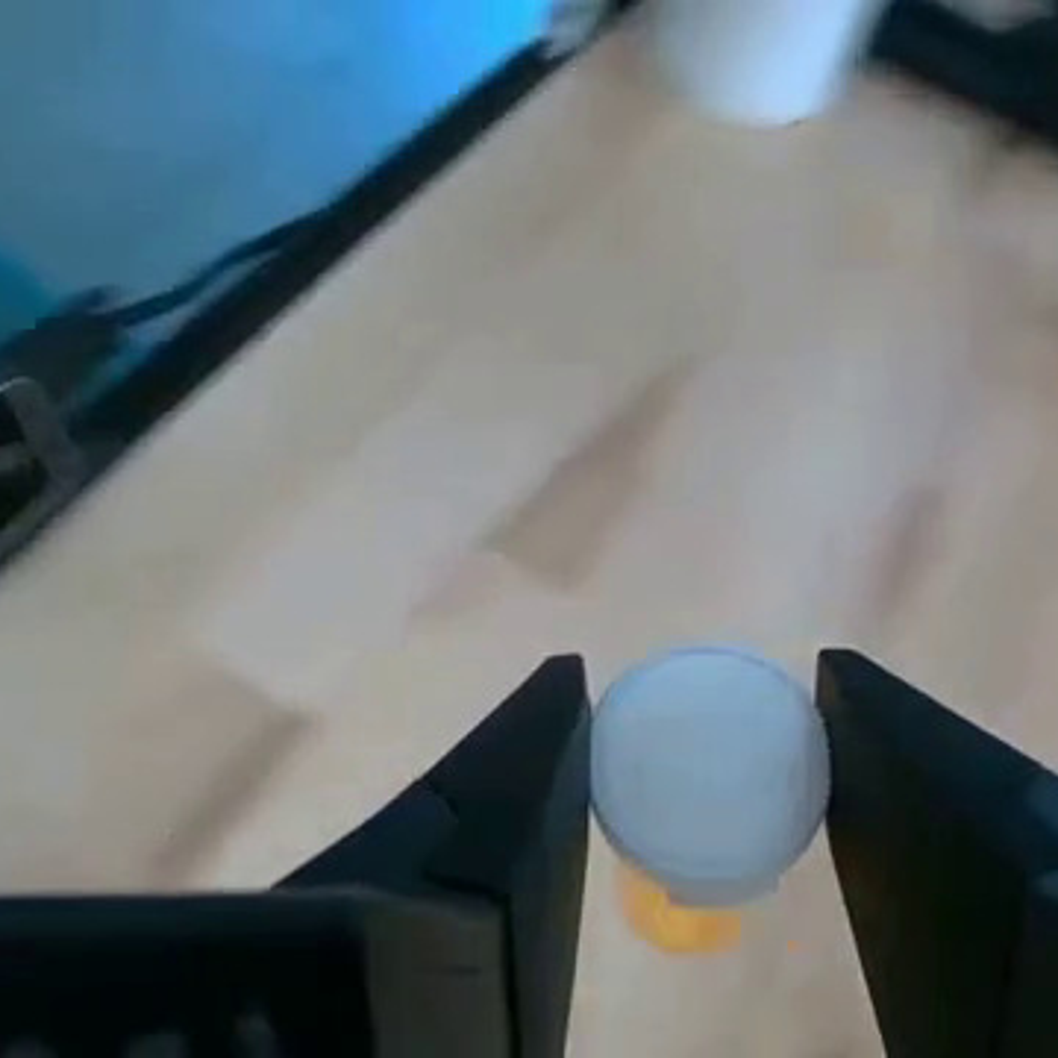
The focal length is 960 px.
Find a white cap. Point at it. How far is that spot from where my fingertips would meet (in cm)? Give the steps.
Where the fingertips would meet: pixel (712, 691), depth ~ 10.9 cm
White cap: pixel (706, 721), depth ~ 9.6 cm
Ahead = object depth - fingertip depth = 9.6 - 10.9 = -1.3 cm
Right of the fingertips ~ -0.2 cm
Down from the fingertips ~ 0.1 cm
Total distance = sqrt(ahead**2 + right**2 + down**2) = sqrt((-1.3)**2 + (-0.2)**2 + 0.1**2) = 1.3 cm
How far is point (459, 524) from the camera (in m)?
0.286
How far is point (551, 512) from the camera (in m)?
0.295
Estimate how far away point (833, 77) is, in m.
0.433
